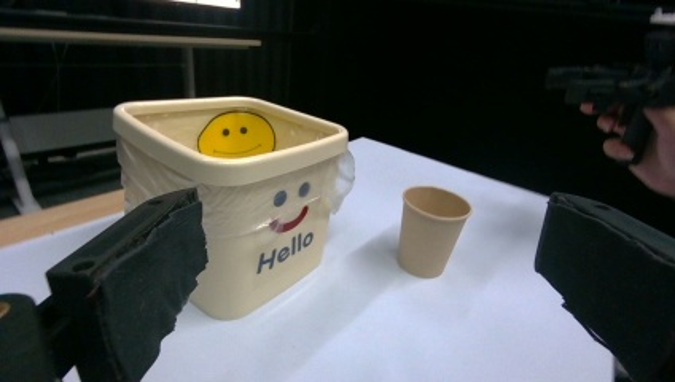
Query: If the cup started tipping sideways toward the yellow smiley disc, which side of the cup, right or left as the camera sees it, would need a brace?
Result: left
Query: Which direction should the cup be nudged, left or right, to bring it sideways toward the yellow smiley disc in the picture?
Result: left
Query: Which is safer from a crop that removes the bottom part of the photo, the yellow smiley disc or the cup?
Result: the yellow smiley disc
